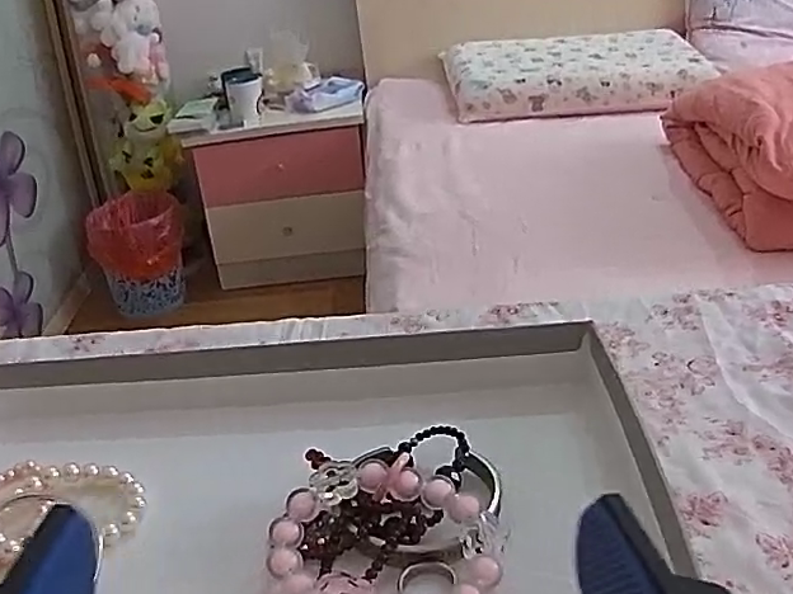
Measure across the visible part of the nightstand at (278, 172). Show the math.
True size ≈ 45.6 cm
Endpoints: (272, 112), (291, 281)
Size in pixels = √((291 − 272)² + (281 − 112)²) = 170 px
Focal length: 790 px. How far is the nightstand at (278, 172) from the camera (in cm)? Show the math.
Depth = focal length × true size / size in pixels = 790 × 45.6 / 170 = 211.9 cm
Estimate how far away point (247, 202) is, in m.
2.021
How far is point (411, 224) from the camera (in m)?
1.312
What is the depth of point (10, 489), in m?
0.341
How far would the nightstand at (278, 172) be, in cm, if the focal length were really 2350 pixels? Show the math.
Depth = focal length × true size / size in pixels = 2350 × 45.6 / 170 = 630.4 cm
